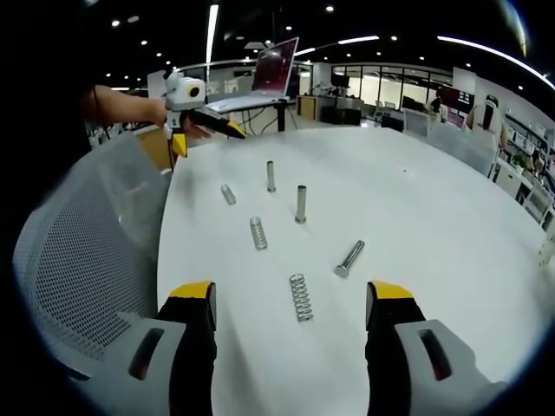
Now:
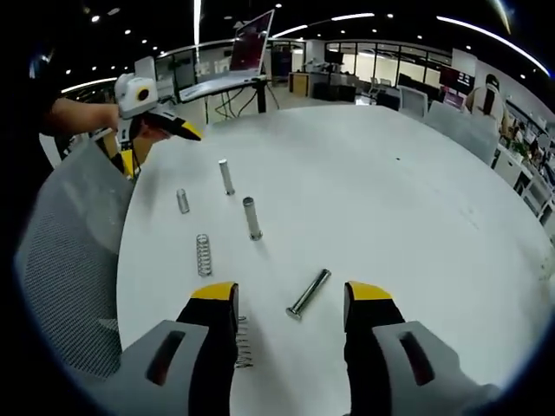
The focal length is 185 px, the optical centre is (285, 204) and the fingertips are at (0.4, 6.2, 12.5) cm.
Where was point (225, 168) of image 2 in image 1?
[270, 167]
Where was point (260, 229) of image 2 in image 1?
[304, 215]
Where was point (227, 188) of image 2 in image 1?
[269, 186]
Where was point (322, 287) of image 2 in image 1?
[359, 253]
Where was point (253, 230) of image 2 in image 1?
[300, 215]
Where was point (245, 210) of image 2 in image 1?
[298, 194]
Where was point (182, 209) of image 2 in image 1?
[229, 201]
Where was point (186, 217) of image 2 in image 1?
[233, 207]
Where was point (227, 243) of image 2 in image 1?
[276, 226]
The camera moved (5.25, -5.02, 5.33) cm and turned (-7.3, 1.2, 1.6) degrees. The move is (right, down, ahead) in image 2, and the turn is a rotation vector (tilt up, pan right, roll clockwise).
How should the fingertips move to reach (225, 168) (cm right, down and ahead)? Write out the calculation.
Match in image 1: (270, 167)
Lens distortion: too large to triangulate
Depth by eye ≈ 25.0 cm
Right of the camera ≈ -8.5 cm
Down from the camera ≈ -5.2 cm
From the fingertips = (right, down, depth) − fingertips = (-8.5, -5.2, 25.0) − (0.4, 6.2, 12.5) = (-8.9, -11.4, 12.5) cm
Is that point where the fingertips would close? no
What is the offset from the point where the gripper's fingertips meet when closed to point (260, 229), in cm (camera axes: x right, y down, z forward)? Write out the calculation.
Match in image 1: (304, 215)
Lens distortion: small
Without the rotation = (304, 215) rotated by (7.3, -1.2, -1.6) degrees = (300, 191)
Shift in x = 300 − 260 = 40 px
Pixels from centre = 300 − 285 = 15 px
Depth = (focal length × move right − pixels from centre × move ahead) ÷ shift = (185 × 5.25 − 15 × 5.33) ÷ 40 = (971.25 − 79.95) ÷ 40 = 891.3 ÷ 40 = 22.3 cm
Right of the camera = (x − centre x) × depth ÷ focal length = (260 − 285) × 22.3 ÷ 185 = -3.0 cm
Down from the camera = (y − centre y) × depth ÷ focal length = (229 − 204) × 22.3 ÷ 185 = 3.0 cm
From the fingertips = (right, down, depth) − fingertips = (-3.0, 3.0, 22.3) − (0.4, 6.2, 12.5) = (-3.4, -3.2, 9.8) cm
Is that point where the fingertips would close? no
